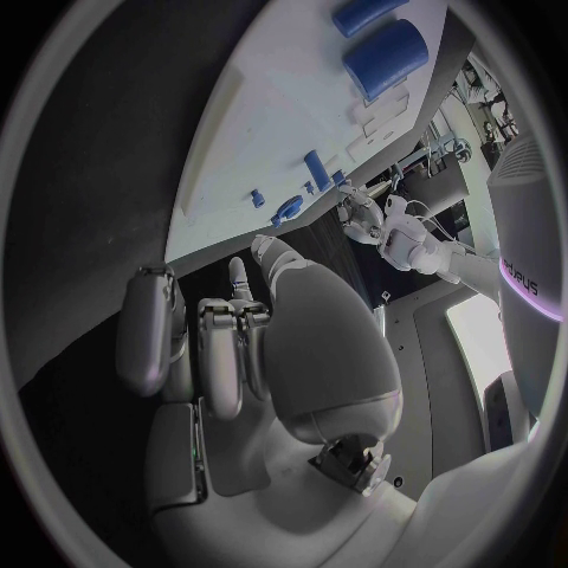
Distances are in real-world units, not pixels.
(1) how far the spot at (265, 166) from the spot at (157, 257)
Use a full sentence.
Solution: The 3D distance between the spot at (265, 166) and the spot at (157, 257) comes to 165 millimeters.
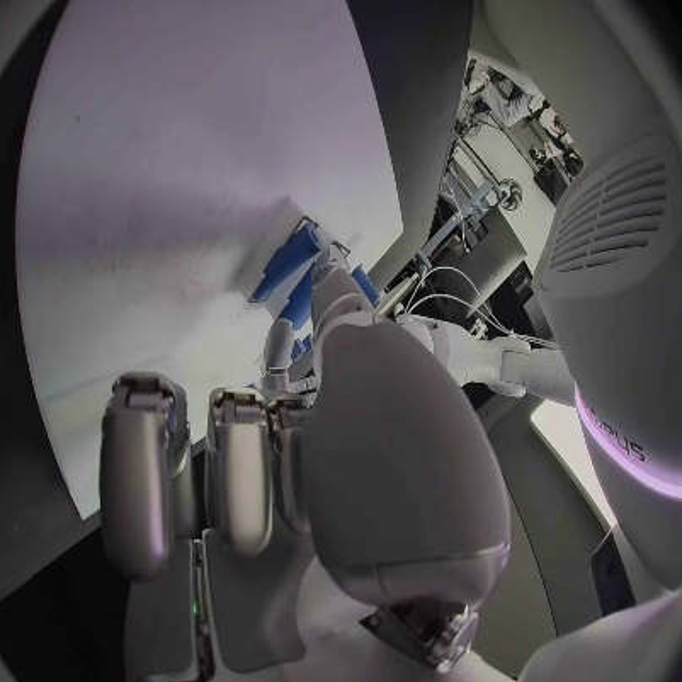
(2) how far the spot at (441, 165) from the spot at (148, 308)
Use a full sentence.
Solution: The 3D distance between the spot at (441, 165) and the spot at (148, 308) comes to 330 millimeters.
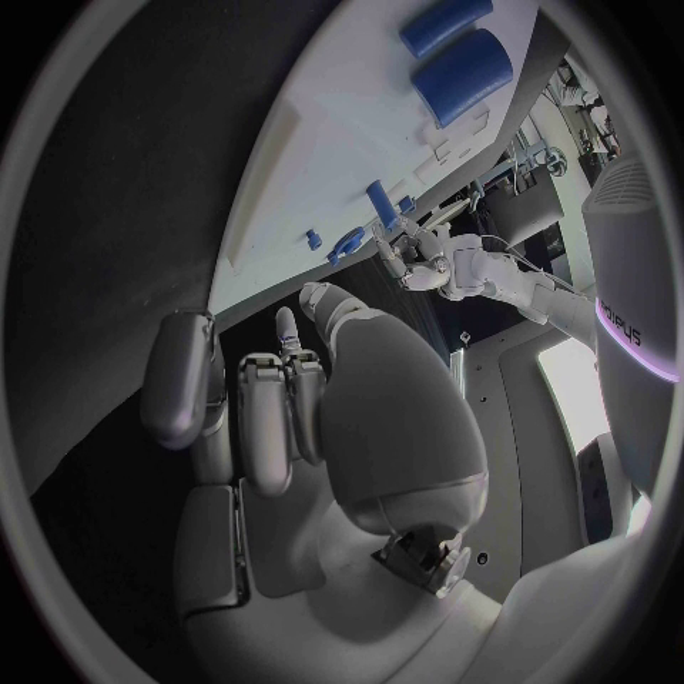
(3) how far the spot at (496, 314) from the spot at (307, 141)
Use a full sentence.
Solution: The 3D distance between the spot at (496, 314) and the spot at (307, 141) comes to 4247 millimeters.
